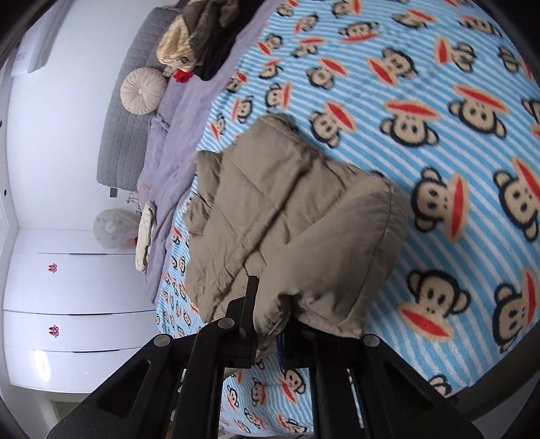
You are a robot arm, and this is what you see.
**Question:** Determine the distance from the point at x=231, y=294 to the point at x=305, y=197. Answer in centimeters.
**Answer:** 28.3 centimeters

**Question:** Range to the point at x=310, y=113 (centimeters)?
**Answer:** 30.5 centimeters

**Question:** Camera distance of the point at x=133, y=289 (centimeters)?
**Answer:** 185.4 centimeters

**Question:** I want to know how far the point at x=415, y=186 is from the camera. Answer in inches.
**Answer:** 7.6 inches

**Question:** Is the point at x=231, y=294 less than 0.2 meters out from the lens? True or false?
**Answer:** false

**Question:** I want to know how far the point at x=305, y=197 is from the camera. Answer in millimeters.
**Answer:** 275 millimeters

